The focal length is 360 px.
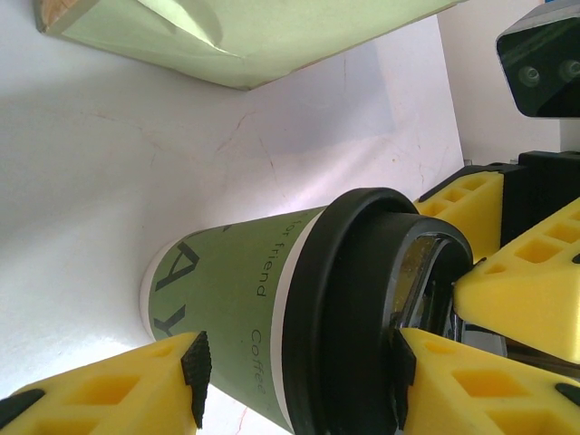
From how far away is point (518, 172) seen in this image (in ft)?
0.543

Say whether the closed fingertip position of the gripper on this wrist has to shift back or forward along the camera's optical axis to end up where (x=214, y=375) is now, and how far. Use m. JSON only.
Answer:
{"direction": "forward", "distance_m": 0.024}

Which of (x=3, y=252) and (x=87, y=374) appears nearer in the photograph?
(x=87, y=374)

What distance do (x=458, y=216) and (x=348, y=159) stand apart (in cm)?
15.9

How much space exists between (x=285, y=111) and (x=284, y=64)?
0.073 meters

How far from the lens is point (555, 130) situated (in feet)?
1.808

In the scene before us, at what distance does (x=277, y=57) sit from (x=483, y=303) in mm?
129

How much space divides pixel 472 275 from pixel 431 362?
5.9cm

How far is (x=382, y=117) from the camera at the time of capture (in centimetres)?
36.3

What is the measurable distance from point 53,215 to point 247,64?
0.342 feet

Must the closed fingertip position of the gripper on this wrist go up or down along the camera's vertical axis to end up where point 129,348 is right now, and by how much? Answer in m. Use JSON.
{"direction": "down", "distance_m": 0.023}

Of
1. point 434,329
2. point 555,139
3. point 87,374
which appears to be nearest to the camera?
point 87,374

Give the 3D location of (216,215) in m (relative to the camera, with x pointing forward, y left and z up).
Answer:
(0.196, 0.041, 0.001)

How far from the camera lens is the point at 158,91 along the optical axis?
0.562 ft

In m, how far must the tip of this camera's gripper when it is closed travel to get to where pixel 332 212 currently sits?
0.038

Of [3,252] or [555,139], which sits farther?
[555,139]

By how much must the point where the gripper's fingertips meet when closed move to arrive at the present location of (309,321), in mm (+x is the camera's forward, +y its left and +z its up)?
(-9, -3, 10)

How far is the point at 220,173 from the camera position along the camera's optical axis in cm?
19.9

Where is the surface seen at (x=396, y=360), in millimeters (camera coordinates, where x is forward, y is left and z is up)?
(85, -25, -34)

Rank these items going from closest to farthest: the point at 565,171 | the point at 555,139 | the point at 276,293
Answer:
the point at 276,293 → the point at 565,171 → the point at 555,139

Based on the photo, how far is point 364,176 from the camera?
32.7cm

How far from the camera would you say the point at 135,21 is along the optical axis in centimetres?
12.4

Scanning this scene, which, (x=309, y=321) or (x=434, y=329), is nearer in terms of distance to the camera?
(x=309, y=321)

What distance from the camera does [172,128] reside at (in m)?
0.177

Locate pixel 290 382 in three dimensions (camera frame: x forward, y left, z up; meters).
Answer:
(0.087, 0.000, -0.041)

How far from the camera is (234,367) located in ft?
0.347

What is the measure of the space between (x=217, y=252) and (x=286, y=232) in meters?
0.033
